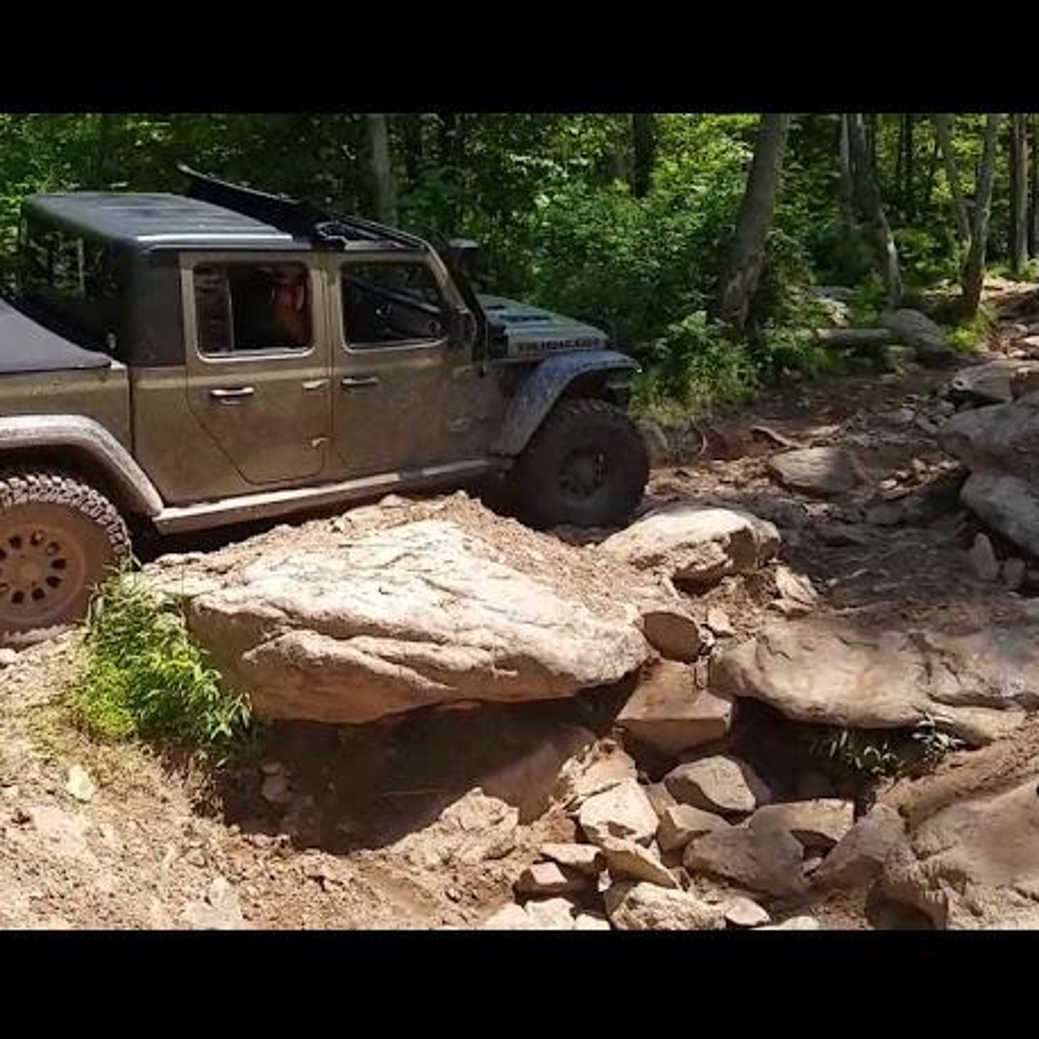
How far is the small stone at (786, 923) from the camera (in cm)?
427.0
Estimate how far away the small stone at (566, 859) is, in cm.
468.0
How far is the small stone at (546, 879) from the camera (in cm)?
464.8
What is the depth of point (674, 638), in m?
5.633
